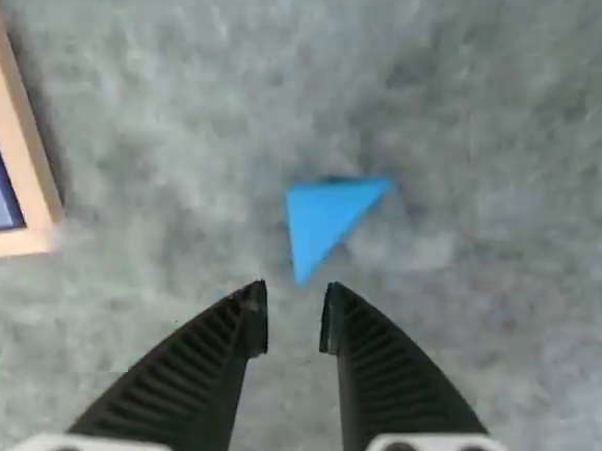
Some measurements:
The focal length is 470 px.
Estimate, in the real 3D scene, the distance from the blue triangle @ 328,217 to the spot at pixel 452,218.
0.046m
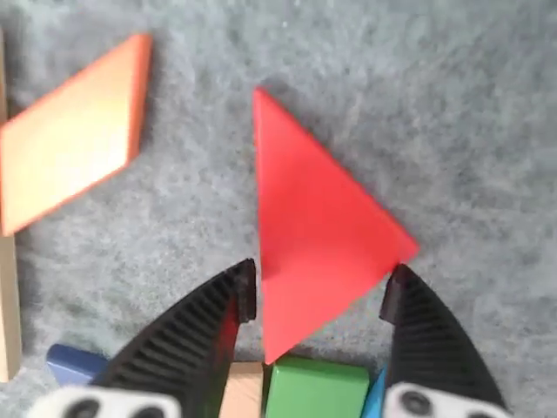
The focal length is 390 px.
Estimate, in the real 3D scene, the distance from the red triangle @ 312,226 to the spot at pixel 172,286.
0.058m
